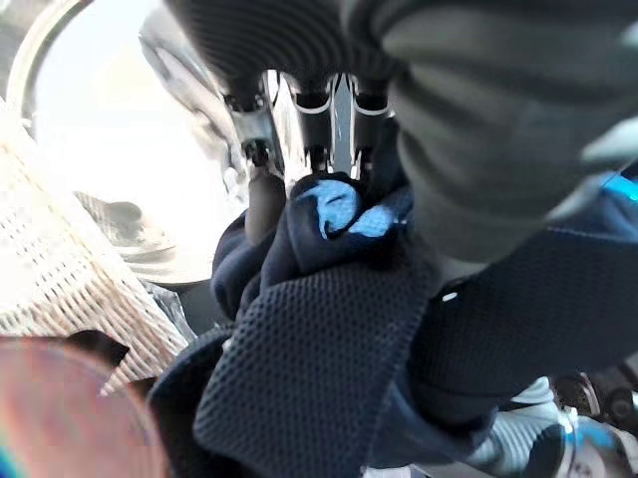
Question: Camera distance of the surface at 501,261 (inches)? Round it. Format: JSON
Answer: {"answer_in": 3}

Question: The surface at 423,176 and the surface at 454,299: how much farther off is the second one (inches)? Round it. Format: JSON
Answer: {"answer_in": 1}

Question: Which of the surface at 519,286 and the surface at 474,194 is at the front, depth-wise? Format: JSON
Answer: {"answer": "surface at 474,194"}

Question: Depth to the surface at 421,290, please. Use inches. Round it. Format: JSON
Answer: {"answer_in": 3}

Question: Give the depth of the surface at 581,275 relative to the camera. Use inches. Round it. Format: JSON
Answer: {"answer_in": 3}

